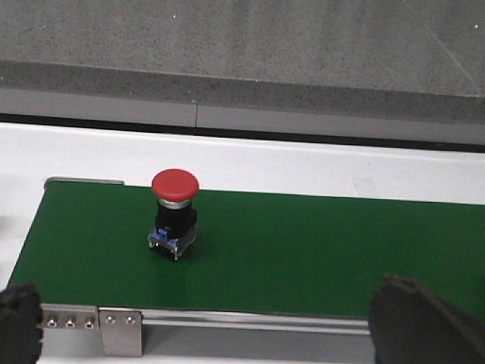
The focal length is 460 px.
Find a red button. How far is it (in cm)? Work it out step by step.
Location: (174, 184)
Opposite edges: (152, 185), (198, 185)
Span in the image = 198 − 152 = 46 px
Actual span ≈ 3.7 cm
Distance from the camera = focal length × actual span ÷ span in the image = 460 × 3.7 ÷ 46 = 37.0 cm
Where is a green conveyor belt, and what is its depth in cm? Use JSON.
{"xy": [268, 254], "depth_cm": 41.3}
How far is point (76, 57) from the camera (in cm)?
60.3
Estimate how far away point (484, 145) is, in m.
0.668
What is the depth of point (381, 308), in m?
0.097
